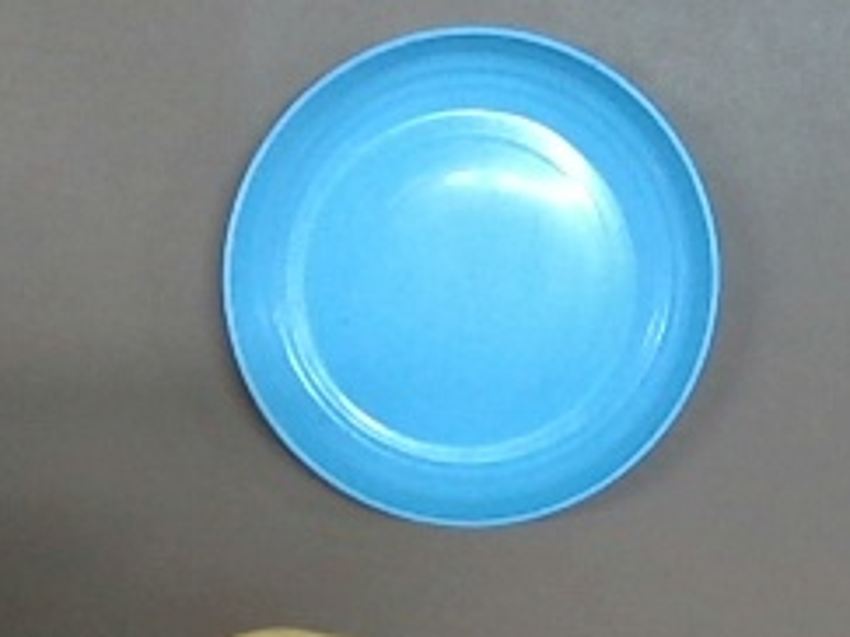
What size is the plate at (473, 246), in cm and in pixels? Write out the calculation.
Real size ≈ 19.7 cm
Edge pixels: (472, 29), (472, 523)
Size in the image = 523 − 29 = 494 px
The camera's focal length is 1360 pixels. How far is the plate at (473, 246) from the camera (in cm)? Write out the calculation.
Depth = focal length × real size / size in the image = 1360 × 19.7 / 494 = 54.2 cm
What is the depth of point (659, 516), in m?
0.579
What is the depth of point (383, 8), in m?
0.540
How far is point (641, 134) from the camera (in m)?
0.533
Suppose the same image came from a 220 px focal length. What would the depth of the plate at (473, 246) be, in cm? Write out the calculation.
Depth = focal length × real size / size in the image = 220 × 19.7 / 494 = 8.8 cm
